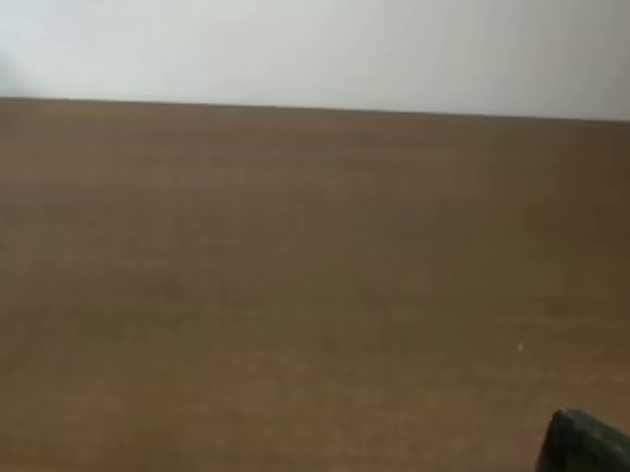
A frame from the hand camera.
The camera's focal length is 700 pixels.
range offset the surface at (471, 149) behind the surface at (39, 449): 311 mm
closest to lens, the surface at (132, 147) or the surface at (106, 460): the surface at (106, 460)
camera depth of the surface at (447, 123): 642 mm
depth at the surface at (26, 14): 558 mm
camera range to the surface at (5, 139): 523 mm
distance between the surface at (5, 139) and the surface at (132, 147): 103 mm
the surface at (471, 149) to the surface at (26, 14) dist: 392 mm
